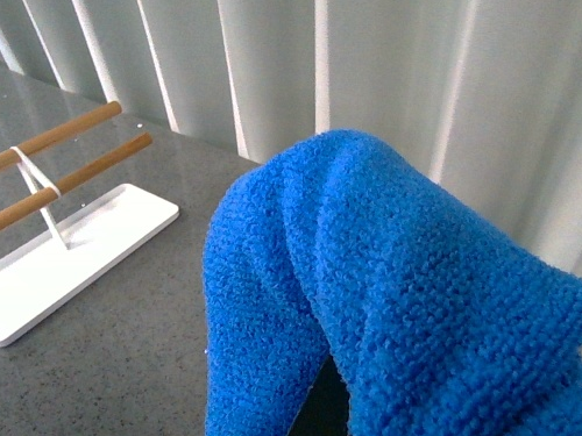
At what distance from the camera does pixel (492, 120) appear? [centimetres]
46.7
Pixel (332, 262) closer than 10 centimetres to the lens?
Yes.
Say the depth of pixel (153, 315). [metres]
0.482
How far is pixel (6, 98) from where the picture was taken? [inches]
37.8
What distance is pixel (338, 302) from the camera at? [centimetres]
7.3
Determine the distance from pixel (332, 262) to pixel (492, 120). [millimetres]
451
